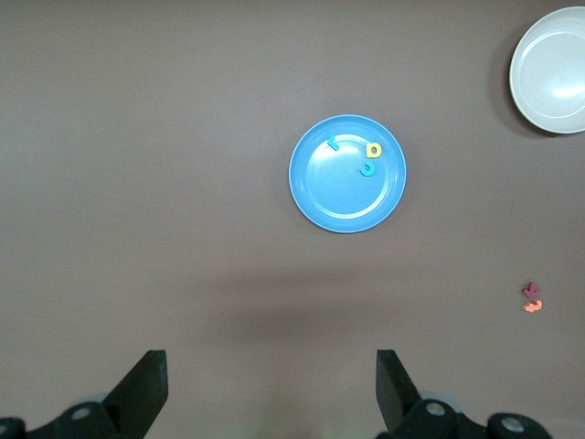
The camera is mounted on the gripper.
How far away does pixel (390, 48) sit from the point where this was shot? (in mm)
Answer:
595 mm
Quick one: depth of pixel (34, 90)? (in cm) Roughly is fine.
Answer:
61 cm
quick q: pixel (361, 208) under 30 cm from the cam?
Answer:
no
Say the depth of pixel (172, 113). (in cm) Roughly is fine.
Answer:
61 cm
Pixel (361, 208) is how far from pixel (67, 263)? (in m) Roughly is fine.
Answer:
0.54 m
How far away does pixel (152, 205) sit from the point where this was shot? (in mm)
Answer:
630 mm
